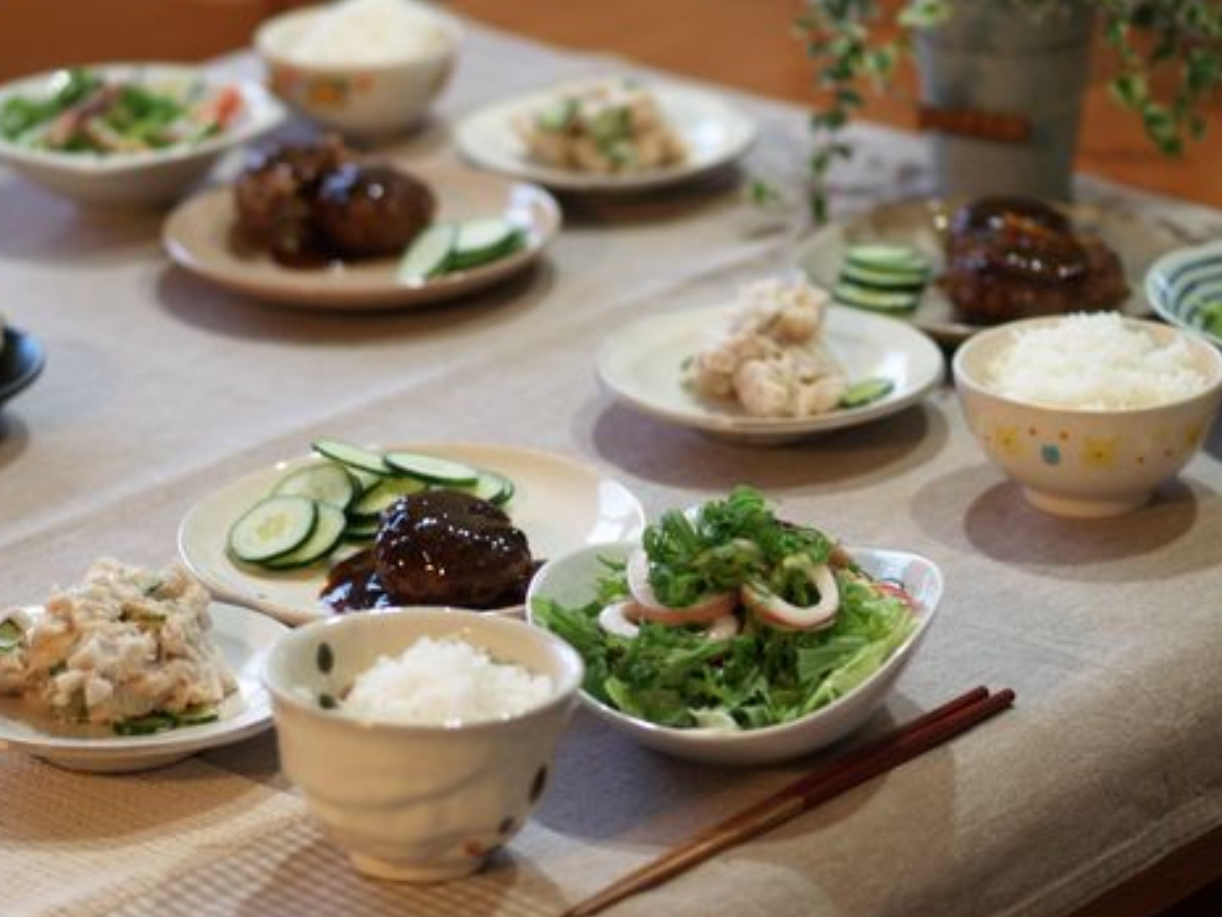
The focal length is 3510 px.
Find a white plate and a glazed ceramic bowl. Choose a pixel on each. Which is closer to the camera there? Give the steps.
White plate: at (537, 511), depth ≈ 162.8 cm
Glazed ceramic bowl: at (776, 737), depth ≈ 137.2 cm
Comparison: 137.2 < 162.8
Answer: glazed ceramic bowl
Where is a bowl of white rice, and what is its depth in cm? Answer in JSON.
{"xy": [421, 731], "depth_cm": 128.4}
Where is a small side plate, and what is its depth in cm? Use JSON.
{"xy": [95, 739], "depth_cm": 142.6}
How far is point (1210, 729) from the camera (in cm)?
147.3
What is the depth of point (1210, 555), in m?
1.58
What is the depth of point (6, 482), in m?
1.74
